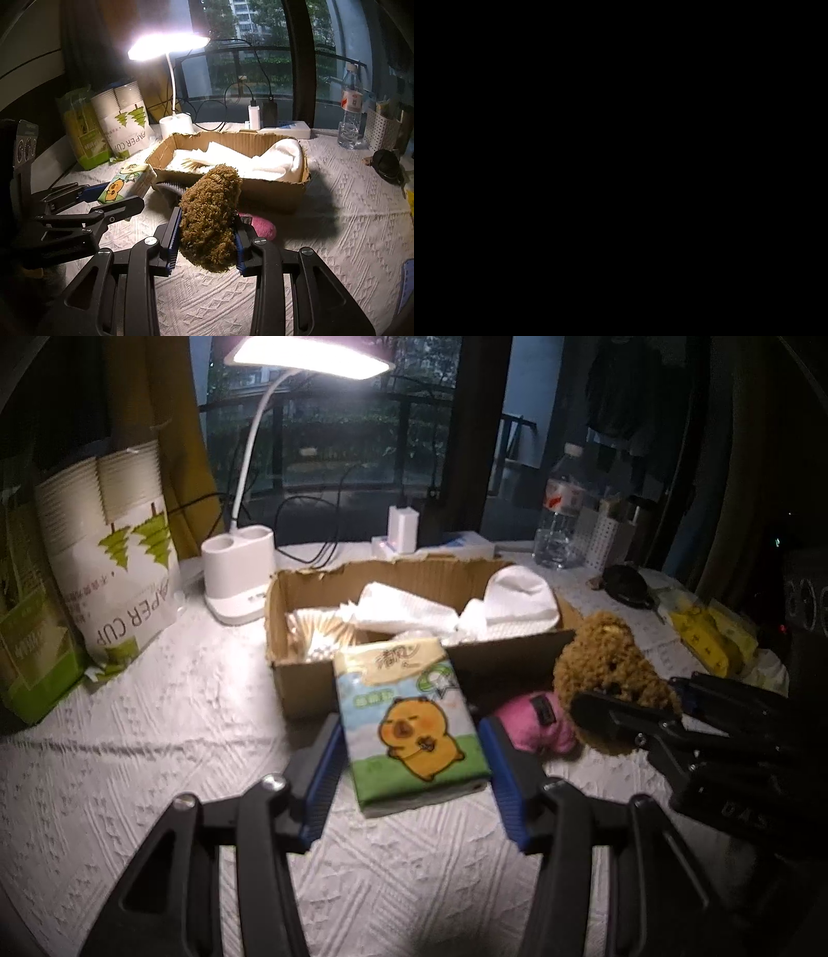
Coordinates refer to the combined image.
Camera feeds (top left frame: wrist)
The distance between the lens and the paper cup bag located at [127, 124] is 38.6 cm.
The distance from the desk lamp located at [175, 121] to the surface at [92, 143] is 26.7 cm.
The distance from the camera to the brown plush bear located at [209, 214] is 9.1 cm.
